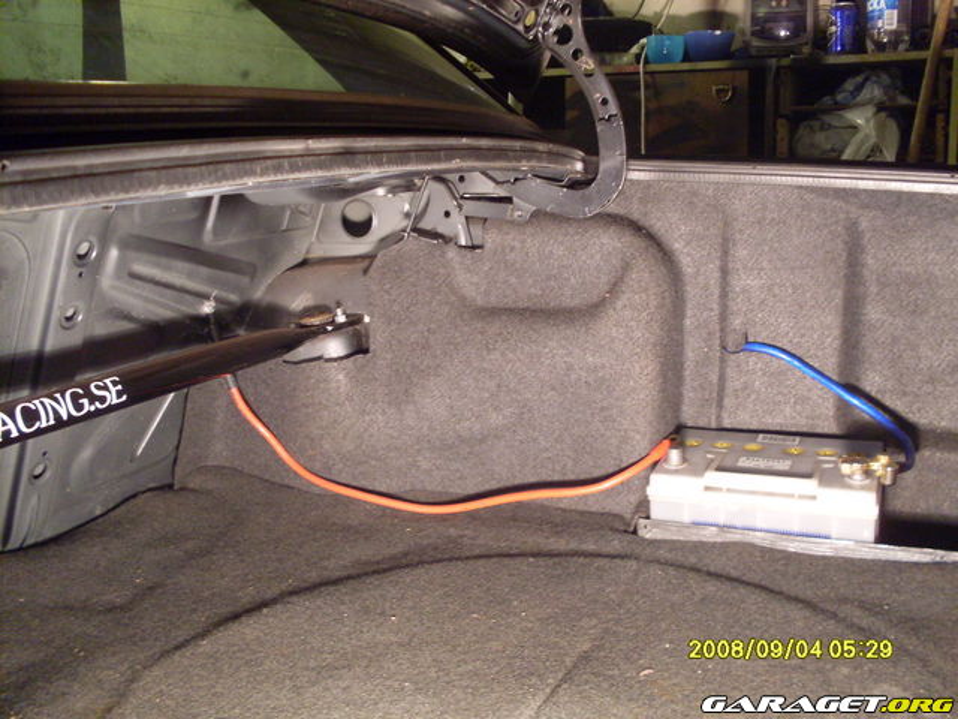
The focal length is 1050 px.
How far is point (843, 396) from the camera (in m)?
1.344
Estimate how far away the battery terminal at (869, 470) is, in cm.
134.2
